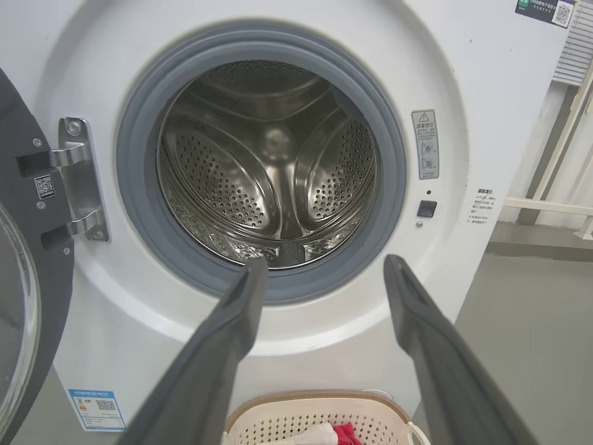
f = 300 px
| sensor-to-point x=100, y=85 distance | 12.1 inches |
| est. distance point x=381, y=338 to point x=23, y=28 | 21.2 inches |
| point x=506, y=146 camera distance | 12.7 inches |
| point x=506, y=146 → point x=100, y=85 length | 17.3 inches |
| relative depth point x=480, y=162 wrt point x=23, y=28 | 2.5 inches |
